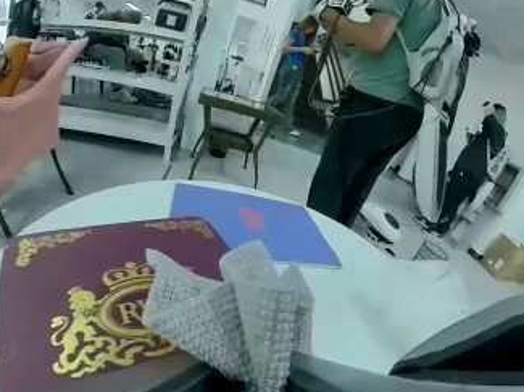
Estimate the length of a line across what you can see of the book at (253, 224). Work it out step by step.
Actual size ≈ 21.1 cm
Endpoints: (172, 208), (326, 240)
Apparent size = √((326 − 172)² + (240 − 208)²) = 157 px
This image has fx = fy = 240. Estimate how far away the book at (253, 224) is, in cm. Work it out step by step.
Depth = focal length × actual size ÷ apparent size = 240 × 21.1 ÷ 157 = 32.3 cm
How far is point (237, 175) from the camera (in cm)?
216.4
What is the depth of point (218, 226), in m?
0.29
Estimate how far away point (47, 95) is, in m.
0.86
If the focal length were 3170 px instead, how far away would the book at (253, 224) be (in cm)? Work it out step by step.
Depth = focal length × actual size ÷ apparent size = 3170 × 21.1 ÷ 157 = 426.0 cm
